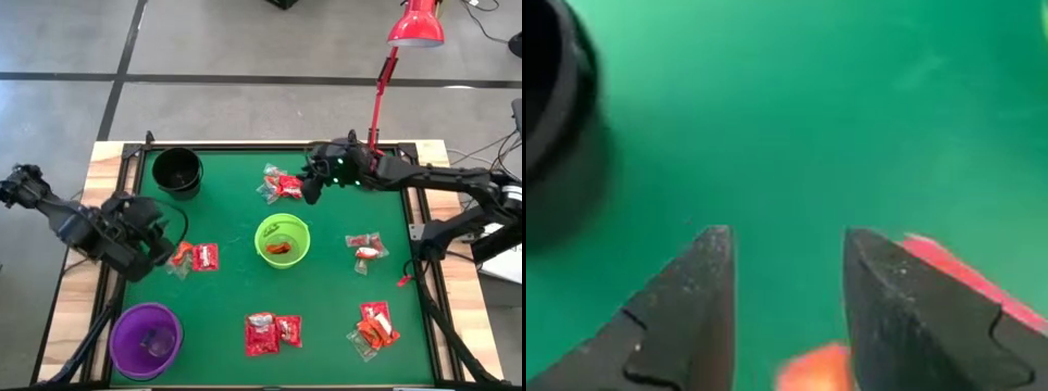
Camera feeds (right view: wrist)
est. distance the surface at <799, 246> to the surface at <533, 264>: 156 millimetres
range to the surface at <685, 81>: 411 millimetres
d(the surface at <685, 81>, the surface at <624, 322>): 353 millimetres
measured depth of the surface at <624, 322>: 72 millimetres
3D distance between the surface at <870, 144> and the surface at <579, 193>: 167 millimetres
